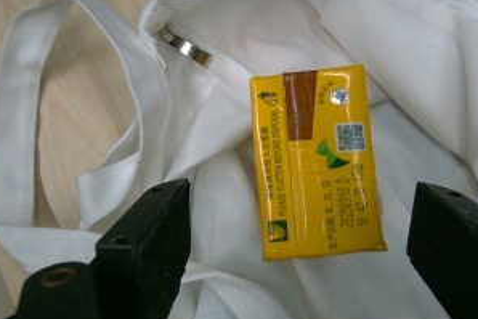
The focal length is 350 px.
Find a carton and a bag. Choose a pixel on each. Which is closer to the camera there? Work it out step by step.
Carton: pixel (318, 159), depth ≈ 11.4 cm
Bag: pixel (424, 63), depth ≈ 20.3 cm
Compare the depths: 11.4 < 20.3
Closer: carton
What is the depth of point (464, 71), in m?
0.19
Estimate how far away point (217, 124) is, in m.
0.19
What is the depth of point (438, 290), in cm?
8.7
